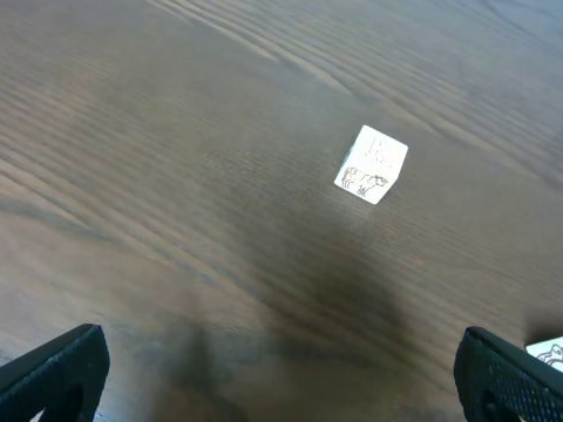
The surface at (39, 128) appears at a camera distance of 8.4 inches.
From where the picture was taken, the surface at (20, 285) is about 6.8 inches away.
The estimated depth of the animal-drawing block near (372, 165) from the camera is 8.6 inches.
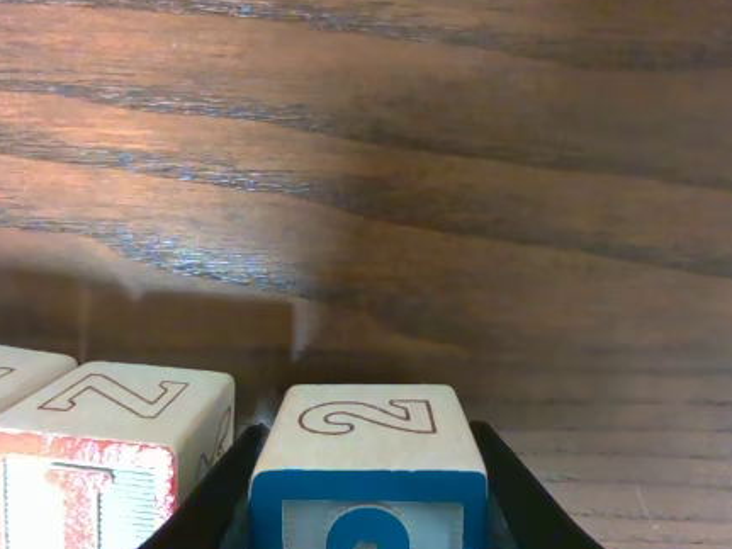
The wooden table near (500, 167) appears at a camera distance of 3.8 inches.
From where the picture was taken, the surface at (216, 237) is about 4.0 inches away.
The estimated depth of the surface at (78, 9) from the camera is 3.8 inches.
